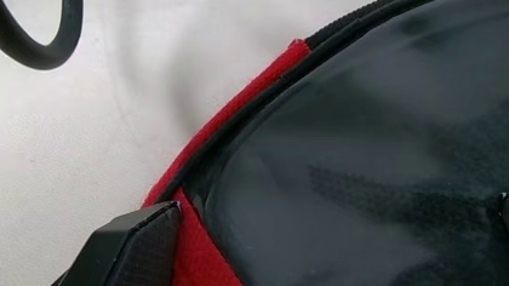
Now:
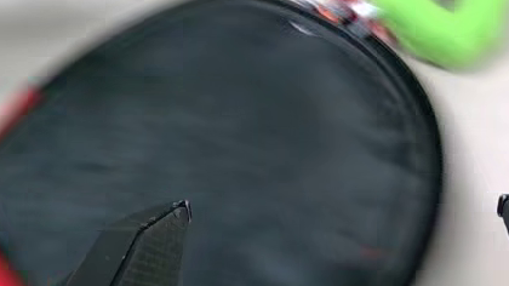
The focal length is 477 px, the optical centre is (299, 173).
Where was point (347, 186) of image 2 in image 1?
out of view
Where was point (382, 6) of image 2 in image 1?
out of view
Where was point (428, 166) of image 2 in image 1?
out of view
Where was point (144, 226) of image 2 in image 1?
on the gripper
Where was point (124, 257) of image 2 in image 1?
on the gripper
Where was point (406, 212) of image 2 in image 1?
out of view
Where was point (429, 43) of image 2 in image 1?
out of view
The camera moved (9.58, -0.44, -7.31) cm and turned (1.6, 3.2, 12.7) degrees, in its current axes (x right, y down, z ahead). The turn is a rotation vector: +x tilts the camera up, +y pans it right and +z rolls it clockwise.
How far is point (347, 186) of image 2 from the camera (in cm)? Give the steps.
Same point in image 1: out of view, so can't triangulate
Estimated depth ≈ 17.7 cm
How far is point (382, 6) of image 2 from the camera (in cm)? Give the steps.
Same point in image 1: out of view, so can't triangulate
Estimated depth ≈ 20.8 cm
